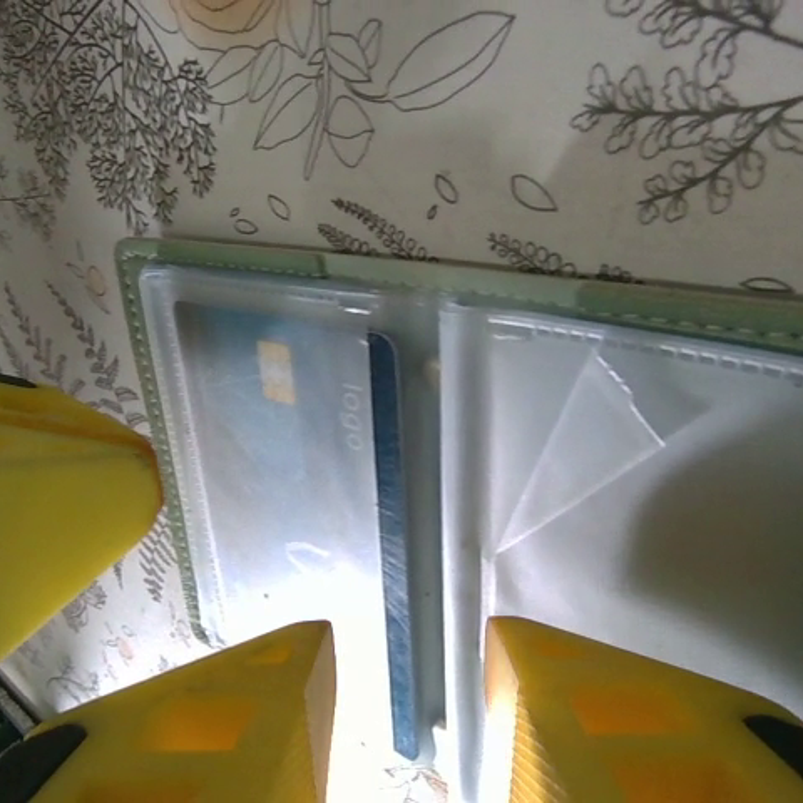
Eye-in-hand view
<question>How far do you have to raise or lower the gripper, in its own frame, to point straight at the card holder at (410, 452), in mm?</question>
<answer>up: 22 mm</answer>
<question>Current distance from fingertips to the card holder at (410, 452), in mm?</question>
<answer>29 mm</answer>
